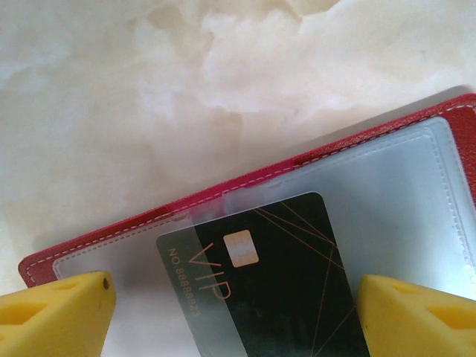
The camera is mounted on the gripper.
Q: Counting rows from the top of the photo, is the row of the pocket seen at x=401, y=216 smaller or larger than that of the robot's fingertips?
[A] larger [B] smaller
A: [B] smaller
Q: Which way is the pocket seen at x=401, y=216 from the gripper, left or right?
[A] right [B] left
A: [A] right
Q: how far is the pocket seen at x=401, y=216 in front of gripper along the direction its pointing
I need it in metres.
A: 0.007 metres.
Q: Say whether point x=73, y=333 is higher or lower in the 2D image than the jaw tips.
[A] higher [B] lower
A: [B] lower
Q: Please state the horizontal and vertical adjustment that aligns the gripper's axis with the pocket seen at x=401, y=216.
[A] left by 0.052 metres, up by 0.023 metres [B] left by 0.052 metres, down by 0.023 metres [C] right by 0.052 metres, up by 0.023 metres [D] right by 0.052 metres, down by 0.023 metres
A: [C] right by 0.052 metres, up by 0.023 metres
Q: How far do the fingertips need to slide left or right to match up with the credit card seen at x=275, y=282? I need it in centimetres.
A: Right by 1.3 centimetres.
